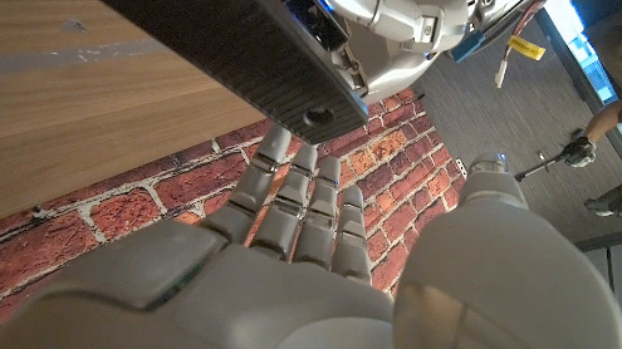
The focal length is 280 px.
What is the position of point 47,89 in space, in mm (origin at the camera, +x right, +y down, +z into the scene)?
(-249, -73, 312)

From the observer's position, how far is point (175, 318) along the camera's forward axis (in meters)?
0.06

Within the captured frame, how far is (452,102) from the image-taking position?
6.146 feet

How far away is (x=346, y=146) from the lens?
0.83m

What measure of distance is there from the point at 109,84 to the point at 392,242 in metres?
0.68

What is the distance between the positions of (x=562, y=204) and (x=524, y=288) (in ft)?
7.49

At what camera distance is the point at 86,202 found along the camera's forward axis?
0.48 m

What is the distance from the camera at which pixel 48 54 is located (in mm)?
285

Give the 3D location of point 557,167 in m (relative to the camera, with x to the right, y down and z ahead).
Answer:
(1.579, -0.044, 1.602)

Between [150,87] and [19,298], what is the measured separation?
1.039 ft

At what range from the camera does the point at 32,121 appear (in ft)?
1.09

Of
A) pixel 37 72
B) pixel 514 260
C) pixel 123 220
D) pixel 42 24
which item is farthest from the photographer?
pixel 123 220

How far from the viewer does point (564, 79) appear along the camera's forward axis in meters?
1.49

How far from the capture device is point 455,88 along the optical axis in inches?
72.51

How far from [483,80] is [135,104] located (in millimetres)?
1961

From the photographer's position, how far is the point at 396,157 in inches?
36.55

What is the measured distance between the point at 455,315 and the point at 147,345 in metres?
0.06

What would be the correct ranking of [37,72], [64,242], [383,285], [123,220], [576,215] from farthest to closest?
[576,215] → [383,285] → [123,220] → [64,242] → [37,72]

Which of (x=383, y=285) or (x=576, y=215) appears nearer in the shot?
(x=383, y=285)

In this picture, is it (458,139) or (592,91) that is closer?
(592,91)

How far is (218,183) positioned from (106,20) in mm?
355

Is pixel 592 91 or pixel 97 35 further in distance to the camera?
pixel 592 91

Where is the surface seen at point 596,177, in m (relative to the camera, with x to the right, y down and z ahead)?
(1.756, 0.013, 1.502)
